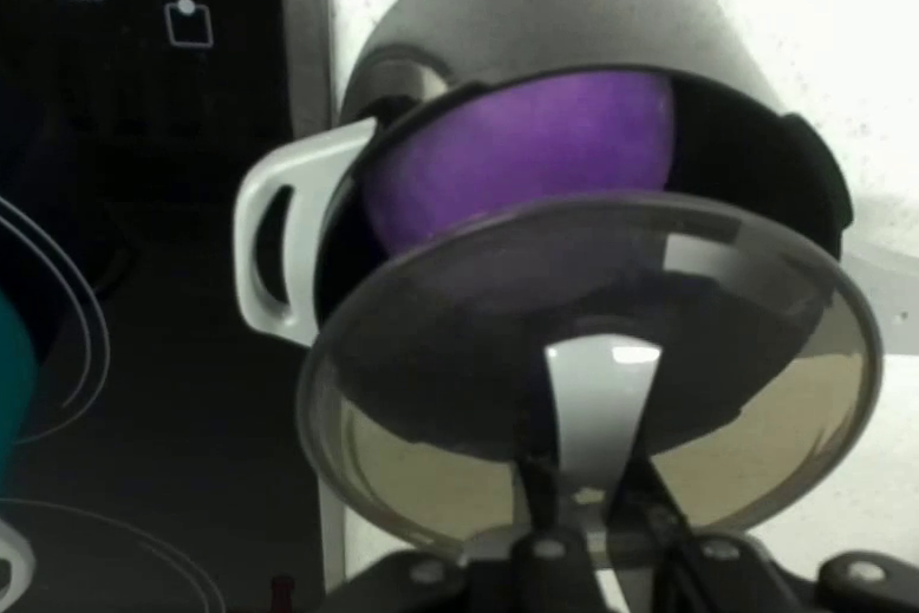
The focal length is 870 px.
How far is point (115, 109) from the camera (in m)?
0.240
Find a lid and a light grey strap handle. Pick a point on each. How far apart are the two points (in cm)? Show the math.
Lid: pixel (619, 325), depth: about 14.5 cm
Light grey strap handle: pixel (304, 168), depth: about 17.2 cm
Gap in the image plane: about 6.6 cm
Depth gap = 17.2 - 14.5 = 2.7 cm
Straight-line distance = sqrt(gap in the image plane^2 + depth gap^2) = sqrt(6.6^2 + 2.7^2) = 7.1 cm
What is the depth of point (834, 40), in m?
0.228
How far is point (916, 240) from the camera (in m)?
0.276
